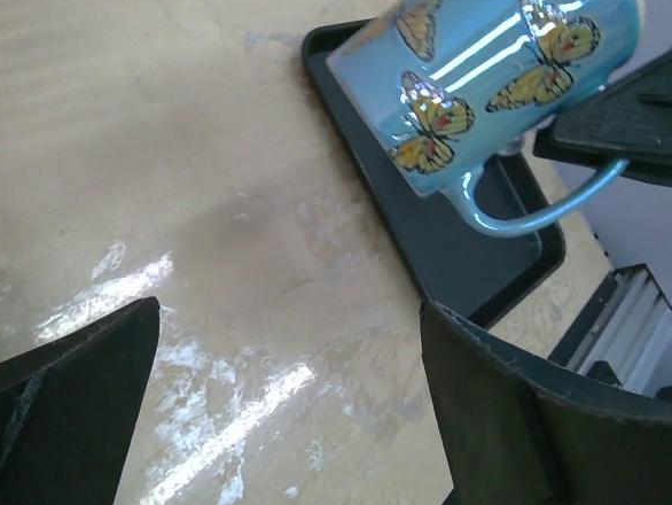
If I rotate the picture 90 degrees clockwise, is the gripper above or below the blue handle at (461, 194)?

Above

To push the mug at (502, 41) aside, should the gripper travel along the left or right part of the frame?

Right

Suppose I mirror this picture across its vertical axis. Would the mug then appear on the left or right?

Left

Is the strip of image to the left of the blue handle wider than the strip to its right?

Yes

